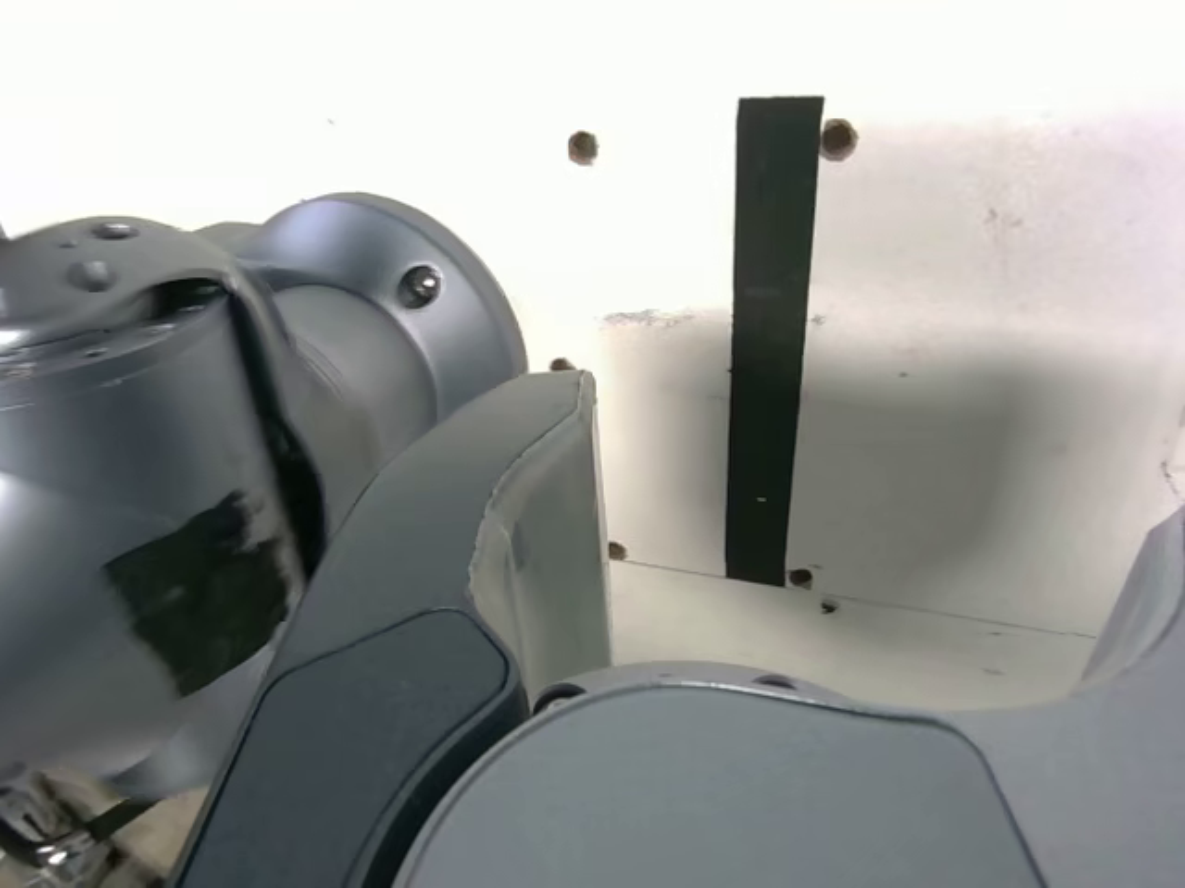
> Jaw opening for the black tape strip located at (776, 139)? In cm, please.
1.9 centimeters.
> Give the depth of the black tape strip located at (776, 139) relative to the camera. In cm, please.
17.6 centimeters.
